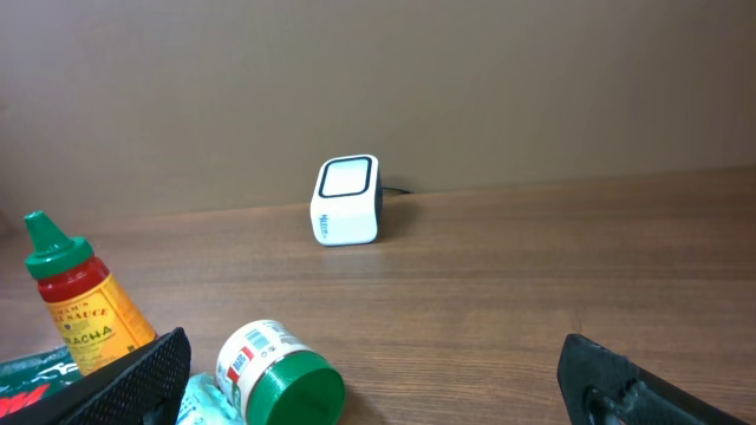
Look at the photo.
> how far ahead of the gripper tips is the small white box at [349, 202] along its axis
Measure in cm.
38.9 cm
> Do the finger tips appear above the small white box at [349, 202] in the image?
No
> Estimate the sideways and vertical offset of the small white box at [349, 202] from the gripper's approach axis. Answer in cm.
Left 3.6 cm; down 12.7 cm
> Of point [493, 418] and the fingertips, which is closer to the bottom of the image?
Point [493, 418]
